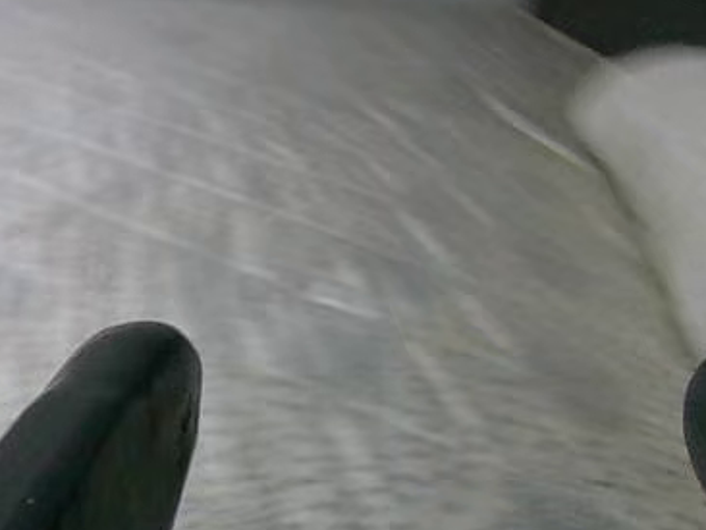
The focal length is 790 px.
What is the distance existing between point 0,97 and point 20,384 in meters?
0.48

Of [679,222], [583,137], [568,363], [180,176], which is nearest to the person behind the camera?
[568,363]

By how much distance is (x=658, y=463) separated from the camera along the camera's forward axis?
0.47 meters

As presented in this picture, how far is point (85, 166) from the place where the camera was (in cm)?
73.1

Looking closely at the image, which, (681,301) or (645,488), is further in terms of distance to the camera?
(681,301)

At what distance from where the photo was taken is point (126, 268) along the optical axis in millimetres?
590

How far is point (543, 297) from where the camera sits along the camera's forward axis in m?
0.63

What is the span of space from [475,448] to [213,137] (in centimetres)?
49.0

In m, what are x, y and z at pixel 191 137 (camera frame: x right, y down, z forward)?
(-0.163, -0.128, 0.820)

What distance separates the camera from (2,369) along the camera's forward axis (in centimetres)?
47.6

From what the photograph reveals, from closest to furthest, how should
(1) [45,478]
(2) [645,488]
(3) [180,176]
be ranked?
1. (1) [45,478]
2. (2) [645,488]
3. (3) [180,176]

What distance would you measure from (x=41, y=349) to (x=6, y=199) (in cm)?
21.4

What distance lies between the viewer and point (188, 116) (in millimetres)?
865

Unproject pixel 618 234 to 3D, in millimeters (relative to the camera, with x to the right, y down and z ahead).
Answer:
(261, -29, 762)

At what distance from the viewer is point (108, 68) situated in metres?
0.96

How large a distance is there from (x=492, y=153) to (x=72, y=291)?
1.690ft

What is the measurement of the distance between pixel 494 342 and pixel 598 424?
102 mm

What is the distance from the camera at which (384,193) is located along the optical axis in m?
0.76

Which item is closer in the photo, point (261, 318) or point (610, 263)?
point (261, 318)

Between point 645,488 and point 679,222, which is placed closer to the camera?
point 645,488

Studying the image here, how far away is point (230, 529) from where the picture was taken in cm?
38.7

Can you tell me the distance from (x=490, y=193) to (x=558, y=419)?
351 millimetres

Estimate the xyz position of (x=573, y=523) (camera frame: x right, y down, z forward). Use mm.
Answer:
(121, 142, 415)
